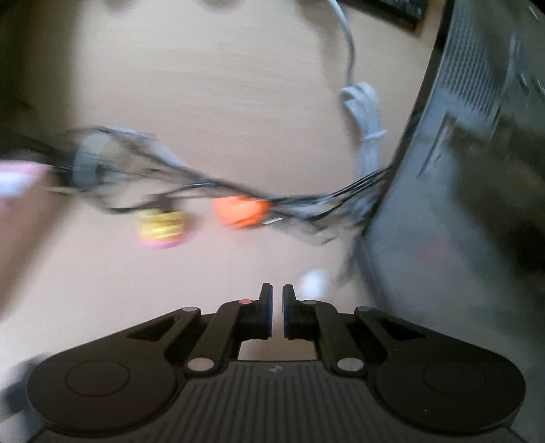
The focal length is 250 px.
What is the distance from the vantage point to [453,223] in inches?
6.07

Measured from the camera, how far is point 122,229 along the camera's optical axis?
238 mm

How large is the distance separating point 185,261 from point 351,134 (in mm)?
249

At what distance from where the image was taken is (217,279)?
0.728ft

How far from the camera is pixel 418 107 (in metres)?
0.202

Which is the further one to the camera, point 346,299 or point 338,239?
point 338,239

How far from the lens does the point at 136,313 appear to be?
17.1 cm

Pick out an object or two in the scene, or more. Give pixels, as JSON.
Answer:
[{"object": "dark computer case", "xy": [469, 170]}]

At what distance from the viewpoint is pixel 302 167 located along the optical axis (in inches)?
13.01

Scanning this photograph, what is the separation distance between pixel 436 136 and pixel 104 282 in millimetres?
321

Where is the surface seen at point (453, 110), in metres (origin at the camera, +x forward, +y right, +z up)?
(0.158, 0.150, 0.097)

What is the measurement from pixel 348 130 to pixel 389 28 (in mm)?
151

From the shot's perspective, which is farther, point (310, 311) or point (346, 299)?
point (346, 299)

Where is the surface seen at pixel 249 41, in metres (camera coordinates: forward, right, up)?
(0.236, -0.031, 0.214)

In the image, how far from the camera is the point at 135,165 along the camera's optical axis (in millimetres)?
324

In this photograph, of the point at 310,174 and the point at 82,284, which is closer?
the point at 82,284

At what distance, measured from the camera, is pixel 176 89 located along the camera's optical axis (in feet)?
0.874

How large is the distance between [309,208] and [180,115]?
0.208 metres
